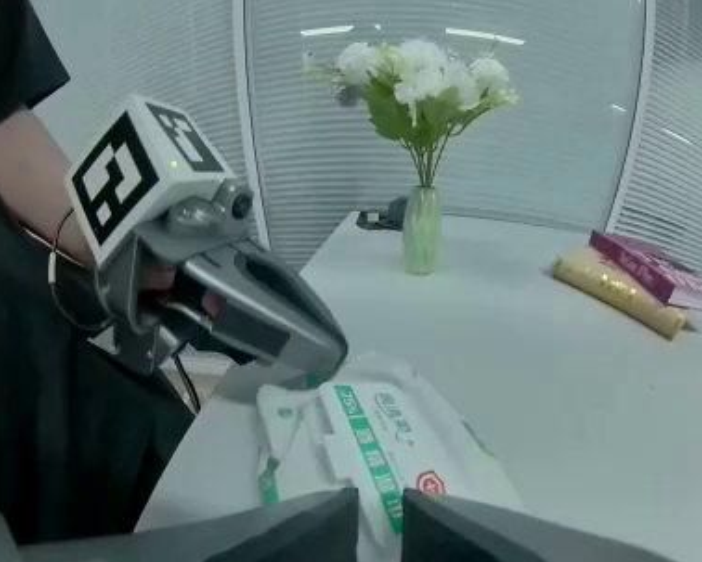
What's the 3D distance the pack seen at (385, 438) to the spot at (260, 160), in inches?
~36 inches

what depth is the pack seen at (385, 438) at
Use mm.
~123 millimetres

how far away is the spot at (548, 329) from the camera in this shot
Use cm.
~28 centimetres

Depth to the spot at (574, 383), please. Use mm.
~205 millimetres

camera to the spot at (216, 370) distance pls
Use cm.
~129 centimetres

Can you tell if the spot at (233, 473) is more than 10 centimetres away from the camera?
Yes

